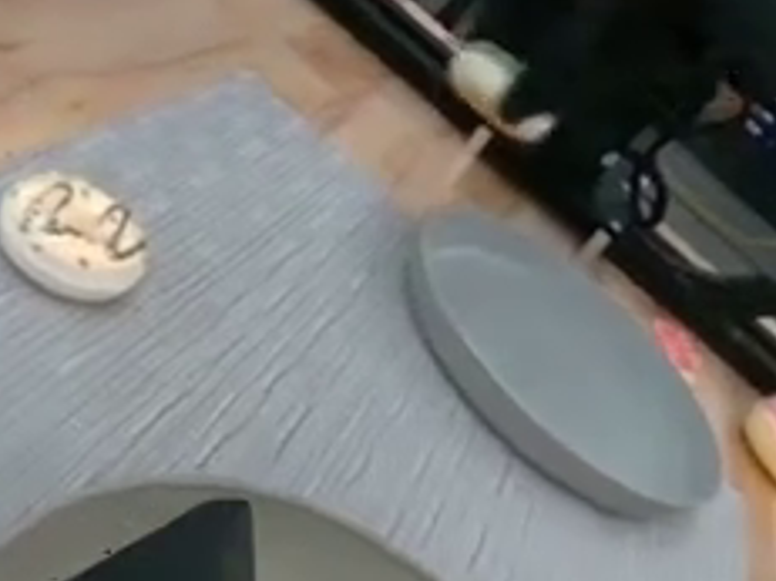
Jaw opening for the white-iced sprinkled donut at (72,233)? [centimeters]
It measures about 4.9 centimetres.
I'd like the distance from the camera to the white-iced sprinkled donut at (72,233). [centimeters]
It's roughly 35.3 centimetres from the lens.
